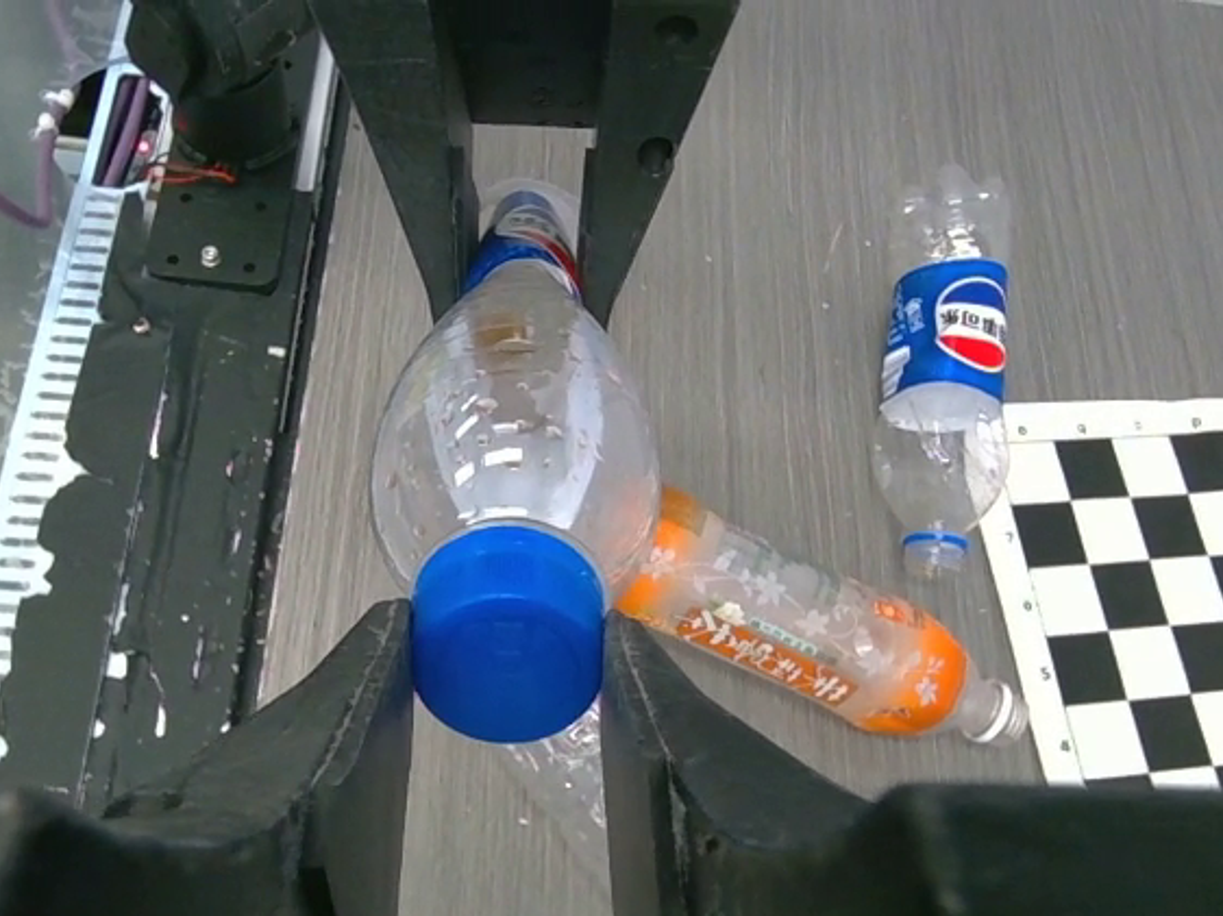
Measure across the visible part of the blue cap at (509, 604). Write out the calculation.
Real size ~ 3.4 cm
Edges: (509, 523), (509, 743)
Size in pixels = 743 - 523 = 220 px
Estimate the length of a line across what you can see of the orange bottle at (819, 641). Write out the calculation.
Real size ~ 5.5 cm
Edges: (796, 689), (850, 580)
Size in pixels = sqrt((850 - 796)**2 + (689 - 580)**2) = 122 px
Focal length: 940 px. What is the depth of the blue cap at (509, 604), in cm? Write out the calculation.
Distance = focal length * real size / size in pixels = 940 * 3.4 / 220 = 14.5 cm
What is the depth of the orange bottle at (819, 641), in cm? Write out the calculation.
Distance = focal length * real size / size in pixels = 940 * 5.5 / 122 = 42.4 cm
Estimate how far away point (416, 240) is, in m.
0.217
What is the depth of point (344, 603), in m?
0.458
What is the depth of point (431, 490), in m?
0.169
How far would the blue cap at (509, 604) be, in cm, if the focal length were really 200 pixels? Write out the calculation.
Distance = focal length * real size / size in pixels = 200 * 3.4 / 220 = 3.1 cm
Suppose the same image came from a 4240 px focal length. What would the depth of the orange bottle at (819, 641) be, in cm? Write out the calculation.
Distance = focal length * real size / size in pixels = 4240 * 5.5 / 122 = 191.1 cm
